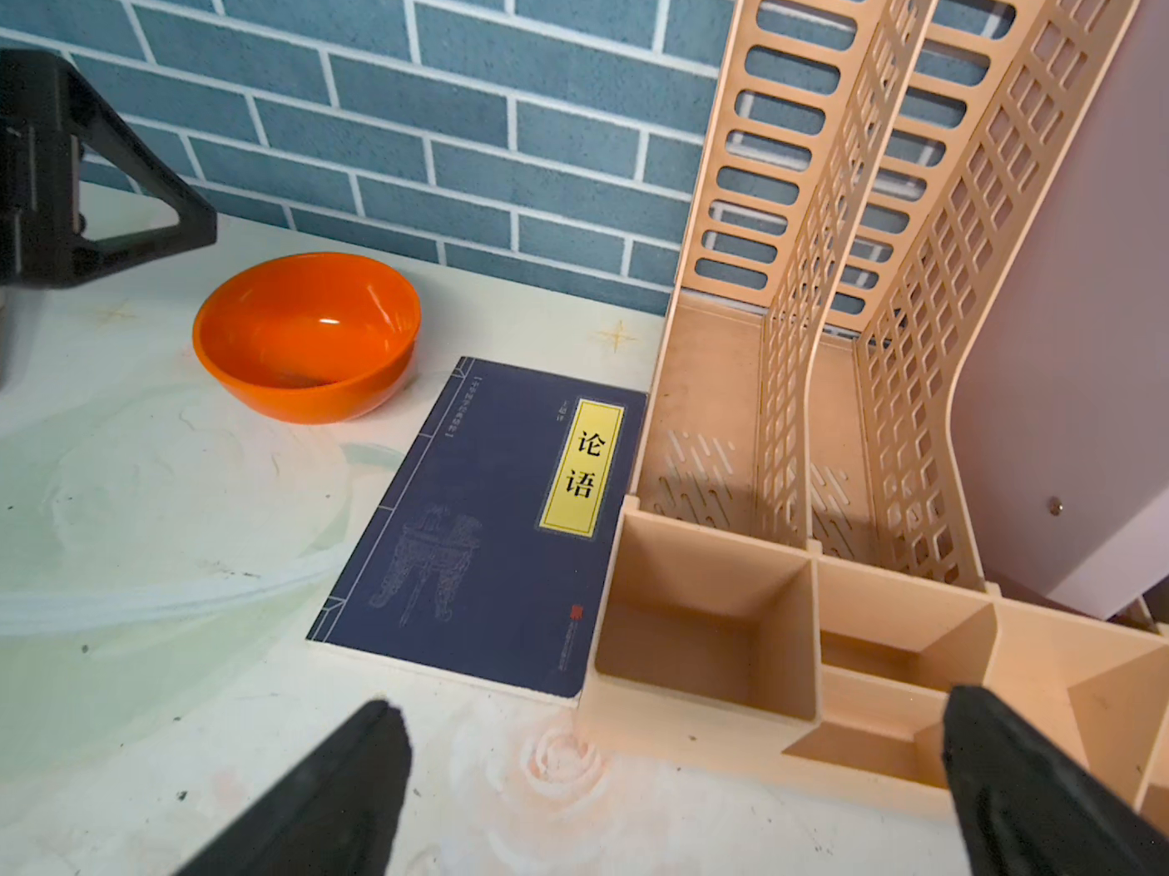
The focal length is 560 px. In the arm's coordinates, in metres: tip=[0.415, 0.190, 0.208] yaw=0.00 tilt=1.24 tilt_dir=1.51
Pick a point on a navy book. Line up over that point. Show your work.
Navy book: at (467, 590)
Spot straight below the gripper: (587, 870)
Error right in the picture ≈ -0.073 m
Error up in the picture ≈ 0.104 m
Picture right, in the arm's axes = (cos(yaw), sin(yaw)) = (cos(0.00), sin(0.00)) = (1.000, 0.000)
Picture up, in the arm's axes = (-sin(yaw), cos(yaw)) = (0.000, 1.000)
Move = error right * picture right + error up * picture up = -0.073 * (1.000, 0.000) + 0.104 * (0.000, 1.000) = (-0.073, 0.104) m
Goal = tip + move = (0.415, 0.190) + (-0.073, 0.104) = (0.342, 0.294) m
Length of the move = sqrt((-0.073)^2 + 0.104^2) = 0.127 m
Lined up before the move (within 0.02 m)? 0.127 >= 0.02, so no
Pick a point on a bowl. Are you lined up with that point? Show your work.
Bowl: at (306, 329)
Spot straight below the gripper: (587, 870)
Error right in the picture ≈ -0.200 m
Error up in the picture ≈ 0.238 m
Picture right, in the arm's axes = (cos(yaw), sin(yaw)) = (cos(0.00), sin(0.00)) = (1.000, 0.000)
Picture up, in the arm's axes = (-sin(yaw), cos(yaw)) = (0.000, 1.000)
Move = error right * picture right + error up * picture up = -0.200 * (1.000, 0.000) + 0.238 * (0.000, 1.000) = (-0.200, 0.238) m
Goal = tip + move = (0.415, 0.190) + (-0.200, 0.238) = (0.215, 0.428) m
Length of the move = sqrt((-0.200)^2 + 0.238^2) = 0.311 m
Lined up (within 0.02 m)? 0.311 >= 0.02, so no
